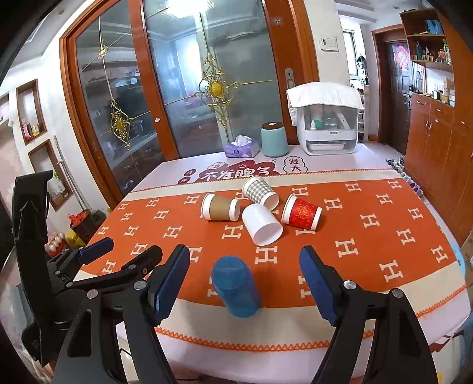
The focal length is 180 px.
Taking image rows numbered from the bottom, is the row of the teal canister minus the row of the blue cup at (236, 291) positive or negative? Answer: positive
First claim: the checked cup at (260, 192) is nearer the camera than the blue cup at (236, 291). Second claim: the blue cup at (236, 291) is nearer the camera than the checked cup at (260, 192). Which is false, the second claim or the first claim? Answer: the first claim
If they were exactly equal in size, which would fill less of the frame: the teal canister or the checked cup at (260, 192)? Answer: the teal canister
